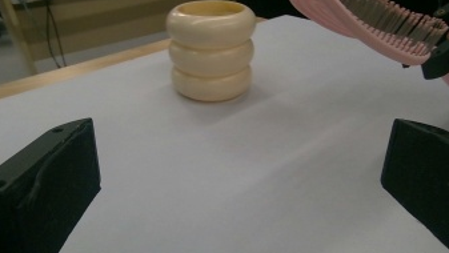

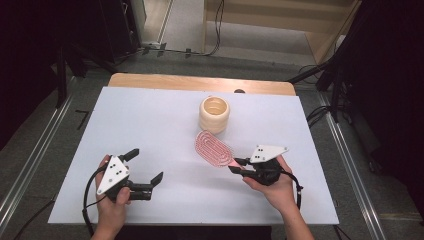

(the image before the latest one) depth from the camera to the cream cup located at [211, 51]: 0.313 metres.
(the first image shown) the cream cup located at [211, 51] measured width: 0.097 metres.
